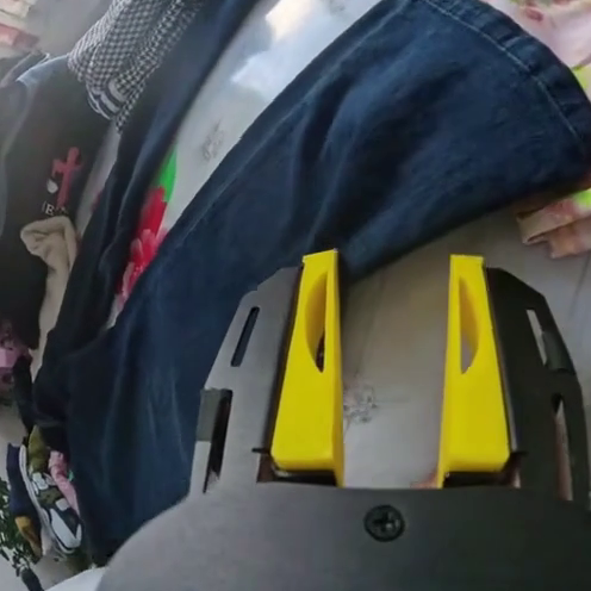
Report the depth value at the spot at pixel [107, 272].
0.501 m.
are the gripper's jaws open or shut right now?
open
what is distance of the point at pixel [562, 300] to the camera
0.139 m.
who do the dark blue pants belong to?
can't tell from the photo
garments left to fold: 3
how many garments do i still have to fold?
3 garments
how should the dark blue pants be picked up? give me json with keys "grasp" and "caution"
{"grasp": "pinch a fold of the fabric and lift slowly", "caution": "avoid catching the sheet or other clothes"}
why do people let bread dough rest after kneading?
resting relaxes the gluten and gives the yeast time to make the dough rise.
